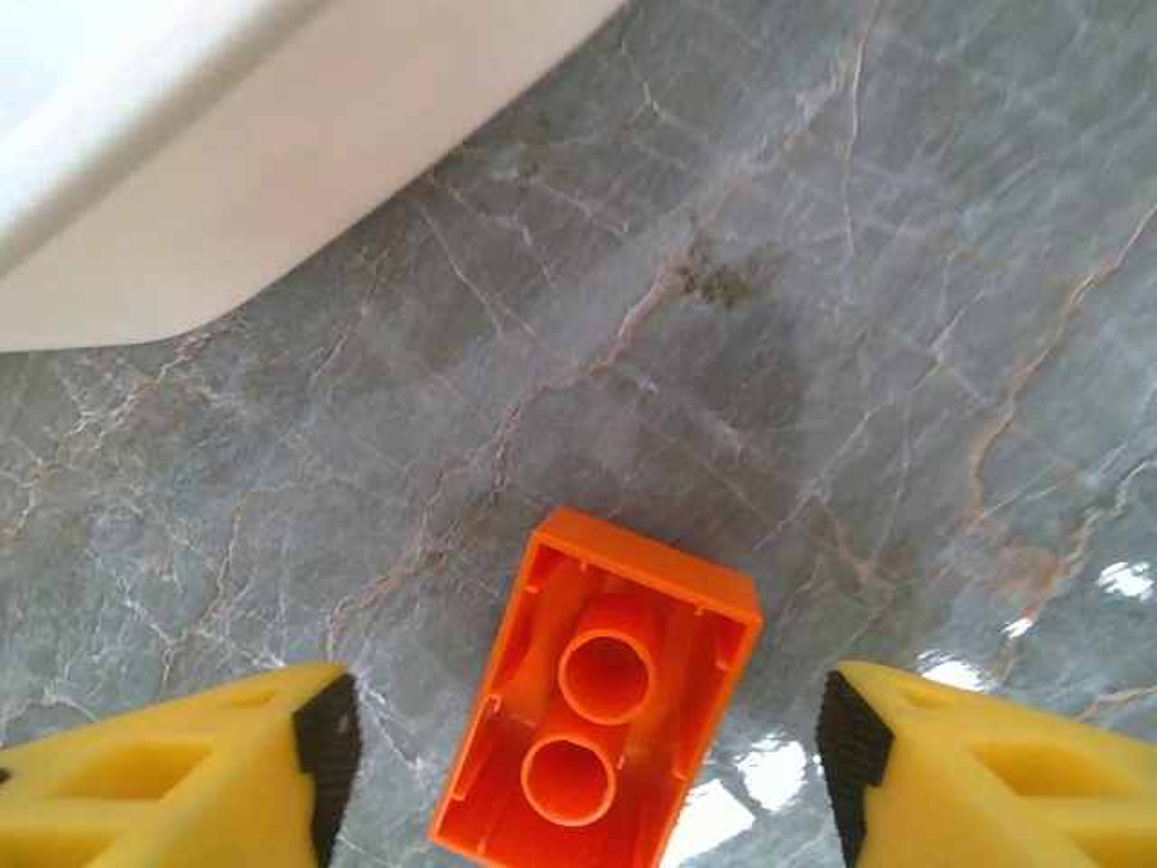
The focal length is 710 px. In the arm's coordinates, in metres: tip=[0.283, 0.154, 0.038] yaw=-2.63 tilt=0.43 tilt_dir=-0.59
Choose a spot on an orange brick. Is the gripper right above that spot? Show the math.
Orange brick: at (606, 715)
Spot straight below the gripper: (592, 685)
Gap right in the image ~ 0.003 m
Gap up in the image ~ -0.004 m
Image right, in the arm's axes = (cos(yaw), sin(yaw)) = (cos(-2.63), sin(-2.63)) = (-0.872, -0.490)
Image up, in the arm's axes = (-sin(yaw), cos(yaw)) = (0.490, -0.872)
Move = gap right * image right + gap up * image up = 0.003 * (-0.872, -0.490) + (-0.004) * (0.490, -0.872) = (-0.005, 0.002) m
Goal = tip + move = (0.283, 0.154) + (-0.005, 0.002) = (0.278, 0.156) m
Distance to move = sqrt((-0.005)**2 + 0.002**2) = 0.005 m
Lined up (within 0.02 m)? 0.005 < 0.02, so yes
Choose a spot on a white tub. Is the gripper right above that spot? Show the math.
White tub: at (235, 129)
Spot straight below the gripper: (592, 685)
Gap right in the image ~ -0.025 m
Gap up in the image ~ 0.063 m
Image right, in the arm's axes = (cos(yaw), sin(yaw)) = (cos(-2.63), sin(-2.63)) = (-0.872, -0.490)
Image up, in the arm's axes = (-sin(yaw), cos(yaw)) = (0.490, -0.872)
Move = gap right * image right + gap up * image up = -0.025 * (-0.872, -0.490) + 0.063 * (0.490, -0.872) = (0.053, -0.043) m
Goal = tip + move = (0.283, 0.154) + (0.053, -0.043) = (0.336, 0.111) m
Distance to move = sqrt(0.053**2 + (-0.043)**2) = 0.068 m
Lined up (within 0.02 m)? 0.068 >= 0.02, so no
